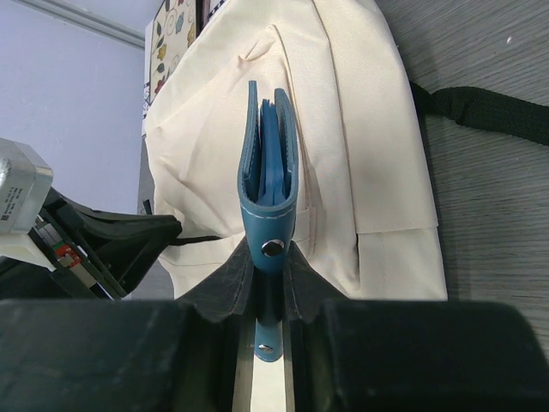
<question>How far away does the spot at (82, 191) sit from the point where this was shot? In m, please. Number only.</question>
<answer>0.737</answer>
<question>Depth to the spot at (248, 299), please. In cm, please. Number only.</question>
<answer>8.7</answer>
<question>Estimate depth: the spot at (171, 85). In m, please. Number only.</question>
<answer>0.360</answer>
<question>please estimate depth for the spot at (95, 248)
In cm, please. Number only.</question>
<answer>23.7</answer>
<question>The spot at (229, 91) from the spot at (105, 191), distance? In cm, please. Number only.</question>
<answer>59.4</answer>
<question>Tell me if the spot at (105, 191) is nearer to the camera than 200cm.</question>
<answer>Yep.</answer>
